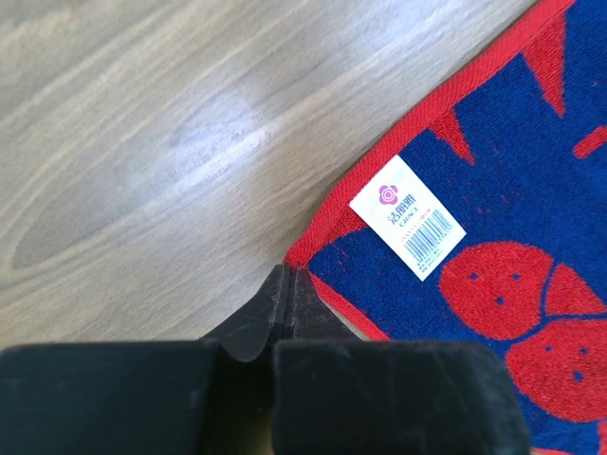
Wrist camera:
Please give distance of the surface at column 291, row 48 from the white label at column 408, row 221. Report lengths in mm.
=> 86 mm
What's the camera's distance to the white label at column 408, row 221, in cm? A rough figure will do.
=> 16 cm
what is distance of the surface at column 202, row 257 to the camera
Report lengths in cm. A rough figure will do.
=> 17 cm
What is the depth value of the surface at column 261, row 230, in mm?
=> 168 mm
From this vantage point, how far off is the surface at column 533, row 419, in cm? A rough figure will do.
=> 20 cm
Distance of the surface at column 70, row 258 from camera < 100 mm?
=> no
